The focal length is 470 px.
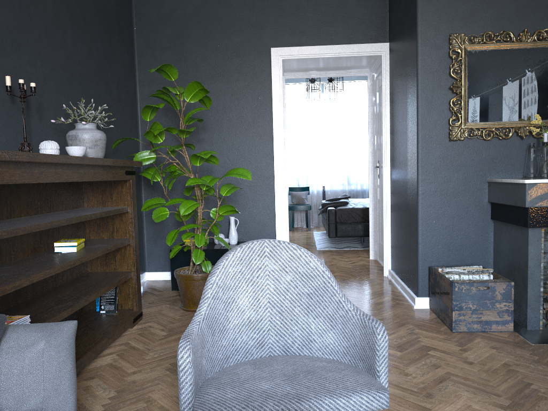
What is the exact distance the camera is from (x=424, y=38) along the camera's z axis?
347cm

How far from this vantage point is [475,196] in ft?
11.6

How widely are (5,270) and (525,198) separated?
2967 mm

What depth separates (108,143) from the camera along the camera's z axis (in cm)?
403

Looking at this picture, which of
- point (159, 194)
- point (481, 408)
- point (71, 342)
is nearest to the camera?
point (71, 342)

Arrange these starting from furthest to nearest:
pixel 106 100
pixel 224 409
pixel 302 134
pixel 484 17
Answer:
1. pixel 302 134
2. pixel 106 100
3. pixel 484 17
4. pixel 224 409

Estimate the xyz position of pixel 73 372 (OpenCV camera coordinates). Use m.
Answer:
(-0.62, 0.50, 1.47)

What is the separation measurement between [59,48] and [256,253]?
2449 mm

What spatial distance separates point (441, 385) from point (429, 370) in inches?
6.7

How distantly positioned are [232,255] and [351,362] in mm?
539

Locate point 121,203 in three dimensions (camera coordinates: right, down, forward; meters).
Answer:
(-1.11, -0.07, 3.44)

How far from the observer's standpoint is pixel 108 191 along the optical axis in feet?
11.3

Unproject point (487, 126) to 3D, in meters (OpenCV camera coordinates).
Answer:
(1.56, -0.63, 3.47)

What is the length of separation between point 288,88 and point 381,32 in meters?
4.68

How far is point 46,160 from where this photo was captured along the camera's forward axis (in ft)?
7.09

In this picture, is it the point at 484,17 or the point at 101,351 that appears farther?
the point at 484,17

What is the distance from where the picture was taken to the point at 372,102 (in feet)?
18.1

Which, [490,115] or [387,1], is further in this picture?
[387,1]

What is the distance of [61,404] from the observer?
1.42 metres

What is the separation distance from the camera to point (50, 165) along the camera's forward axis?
89.7 inches

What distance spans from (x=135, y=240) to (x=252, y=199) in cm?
160

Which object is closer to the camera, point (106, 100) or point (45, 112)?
point (45, 112)

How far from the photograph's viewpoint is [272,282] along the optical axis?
1.69 m
